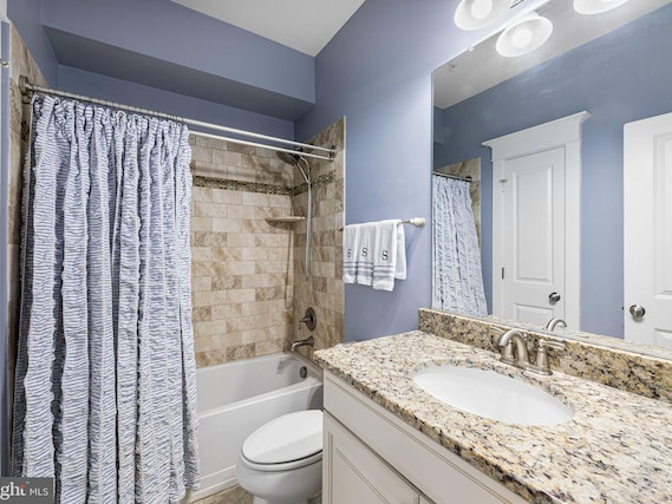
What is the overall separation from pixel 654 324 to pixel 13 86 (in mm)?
2178

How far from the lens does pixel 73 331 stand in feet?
4.25

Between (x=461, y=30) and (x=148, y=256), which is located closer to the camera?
(x=461, y=30)

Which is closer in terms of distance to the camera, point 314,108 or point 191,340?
point 191,340

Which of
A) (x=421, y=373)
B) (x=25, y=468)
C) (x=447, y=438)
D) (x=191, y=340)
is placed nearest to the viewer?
(x=447, y=438)

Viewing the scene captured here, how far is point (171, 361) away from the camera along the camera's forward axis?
59.9 inches

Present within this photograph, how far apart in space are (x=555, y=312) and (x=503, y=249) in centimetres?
26

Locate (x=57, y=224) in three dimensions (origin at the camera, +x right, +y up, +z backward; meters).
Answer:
(-1.14, 0.11, -1.31)

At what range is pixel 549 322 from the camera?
951 mm

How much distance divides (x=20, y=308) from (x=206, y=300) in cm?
105

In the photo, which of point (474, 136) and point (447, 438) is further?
point (474, 136)

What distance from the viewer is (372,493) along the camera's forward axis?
0.79 meters

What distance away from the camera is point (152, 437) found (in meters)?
1.45

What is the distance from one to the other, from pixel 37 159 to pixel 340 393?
147 centimetres

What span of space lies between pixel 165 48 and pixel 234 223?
1116 mm

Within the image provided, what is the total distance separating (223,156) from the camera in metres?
2.31

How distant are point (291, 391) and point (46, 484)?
1052 mm

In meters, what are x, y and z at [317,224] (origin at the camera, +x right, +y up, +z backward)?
(-0.13, 0.20, -2.26)

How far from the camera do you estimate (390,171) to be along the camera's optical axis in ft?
5.16

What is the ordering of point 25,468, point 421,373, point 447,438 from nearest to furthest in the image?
1. point 447,438
2. point 421,373
3. point 25,468

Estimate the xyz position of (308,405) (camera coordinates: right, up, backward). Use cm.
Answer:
(-16, -95, -191)

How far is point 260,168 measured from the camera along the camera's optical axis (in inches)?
97.1

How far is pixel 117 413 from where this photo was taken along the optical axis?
54.7 inches
